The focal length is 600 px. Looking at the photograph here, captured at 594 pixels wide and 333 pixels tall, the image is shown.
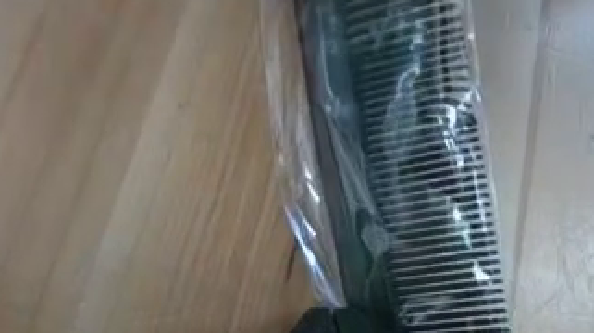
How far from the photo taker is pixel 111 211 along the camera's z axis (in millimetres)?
86

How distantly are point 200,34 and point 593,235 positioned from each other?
9.2cm

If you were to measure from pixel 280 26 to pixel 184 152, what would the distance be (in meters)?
0.03

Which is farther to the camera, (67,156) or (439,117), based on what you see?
(439,117)

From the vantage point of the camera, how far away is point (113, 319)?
0.270 feet

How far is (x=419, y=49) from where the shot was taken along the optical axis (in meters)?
0.11

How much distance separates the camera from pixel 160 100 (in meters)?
0.09

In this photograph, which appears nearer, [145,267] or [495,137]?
[145,267]

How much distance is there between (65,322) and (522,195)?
0.09 m

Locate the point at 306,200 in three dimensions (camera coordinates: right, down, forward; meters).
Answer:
(0.001, 0.006, 0.102)

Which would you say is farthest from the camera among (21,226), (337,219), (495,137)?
(495,137)

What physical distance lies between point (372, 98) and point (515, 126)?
0.126ft

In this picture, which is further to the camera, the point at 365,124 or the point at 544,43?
the point at 544,43

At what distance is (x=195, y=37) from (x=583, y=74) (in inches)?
3.64

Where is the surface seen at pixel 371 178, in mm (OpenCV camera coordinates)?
(13, 2, 105)

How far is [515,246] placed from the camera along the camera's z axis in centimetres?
11.9

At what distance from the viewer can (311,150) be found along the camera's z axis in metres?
0.10

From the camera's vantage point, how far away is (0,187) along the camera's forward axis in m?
0.08

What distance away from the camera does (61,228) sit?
0.08 metres

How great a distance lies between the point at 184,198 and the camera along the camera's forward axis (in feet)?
0.30

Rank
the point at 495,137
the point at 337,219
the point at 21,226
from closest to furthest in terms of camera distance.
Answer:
the point at 21,226
the point at 337,219
the point at 495,137

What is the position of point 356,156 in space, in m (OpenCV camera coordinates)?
(0.010, -0.002, 0.106)
